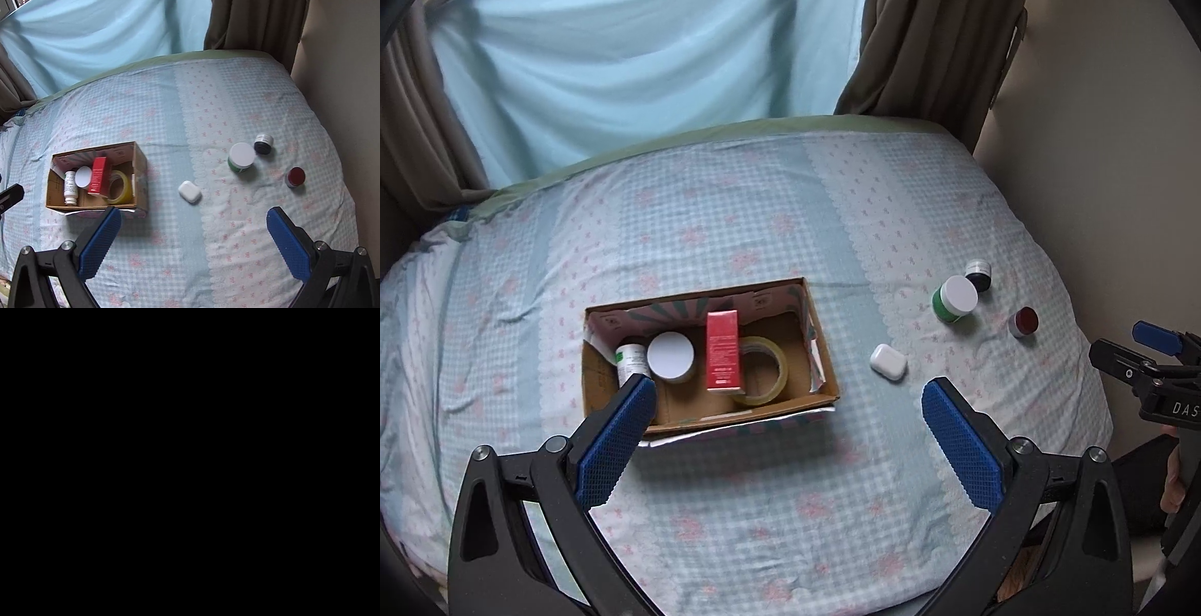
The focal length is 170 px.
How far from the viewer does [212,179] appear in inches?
18.32

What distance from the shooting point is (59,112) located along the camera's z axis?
0.638 meters

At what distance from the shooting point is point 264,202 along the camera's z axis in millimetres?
421

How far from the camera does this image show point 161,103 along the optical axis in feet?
1.935

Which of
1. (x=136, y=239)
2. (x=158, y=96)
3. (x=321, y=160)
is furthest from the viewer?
(x=158, y=96)

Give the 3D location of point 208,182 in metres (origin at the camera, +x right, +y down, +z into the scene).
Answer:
(0.051, 0.078, 0.462)

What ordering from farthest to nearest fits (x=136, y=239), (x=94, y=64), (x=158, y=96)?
(x=94, y=64), (x=158, y=96), (x=136, y=239)

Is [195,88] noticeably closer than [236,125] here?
No

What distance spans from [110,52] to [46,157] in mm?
688

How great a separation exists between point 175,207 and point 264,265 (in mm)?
281

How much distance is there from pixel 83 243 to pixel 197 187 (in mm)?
389

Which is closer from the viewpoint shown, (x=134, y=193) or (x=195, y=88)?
(x=134, y=193)

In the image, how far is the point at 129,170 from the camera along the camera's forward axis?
0.486 m

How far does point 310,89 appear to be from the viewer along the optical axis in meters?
0.677

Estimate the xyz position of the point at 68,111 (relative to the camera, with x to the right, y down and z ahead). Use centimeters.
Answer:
(-56.0, -20.2, 63.4)

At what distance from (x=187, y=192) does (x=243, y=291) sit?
1.012 ft

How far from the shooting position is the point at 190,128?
1.750 feet

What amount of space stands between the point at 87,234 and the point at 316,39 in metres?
0.964

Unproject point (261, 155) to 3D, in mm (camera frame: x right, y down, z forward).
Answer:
(208, 2, 477)

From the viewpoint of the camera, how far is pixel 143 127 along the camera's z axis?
0.549m

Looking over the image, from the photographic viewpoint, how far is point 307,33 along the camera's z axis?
1.776 feet

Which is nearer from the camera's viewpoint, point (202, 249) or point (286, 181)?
point (202, 249)

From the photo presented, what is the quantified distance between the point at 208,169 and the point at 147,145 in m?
0.198
